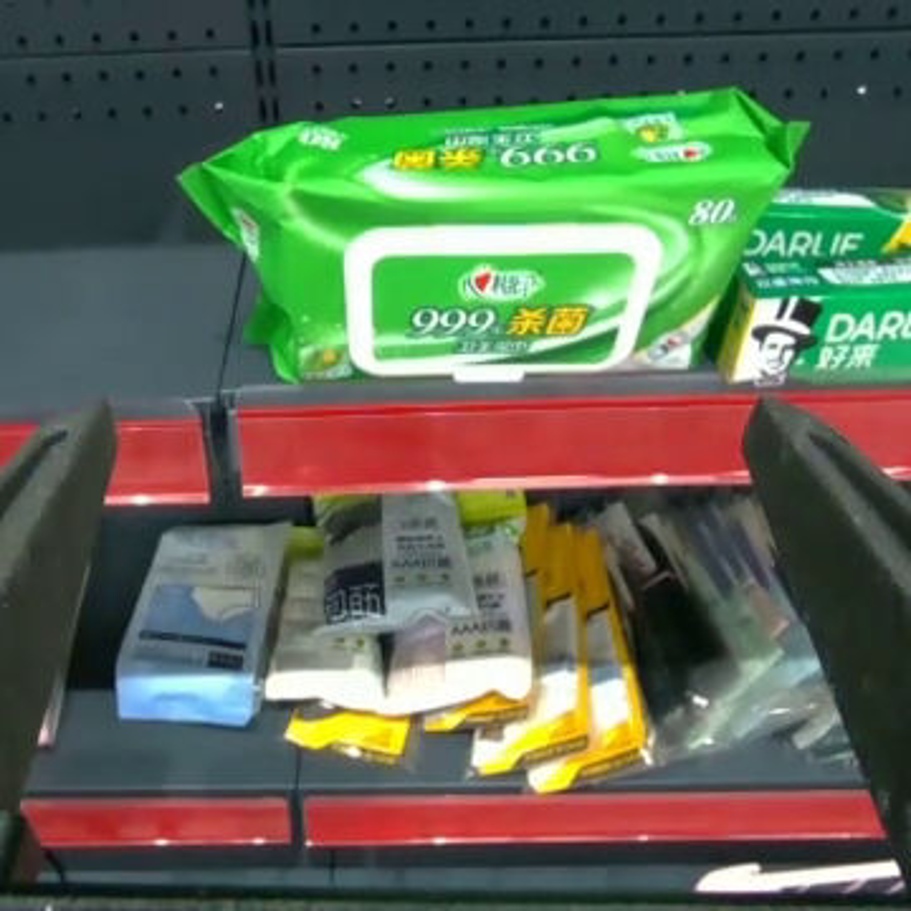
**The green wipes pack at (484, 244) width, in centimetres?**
The green wipes pack at (484, 244): about 11.2 centimetres.

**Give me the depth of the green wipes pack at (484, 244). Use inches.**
The green wipes pack at (484, 244) sits about 12.3 inches away.

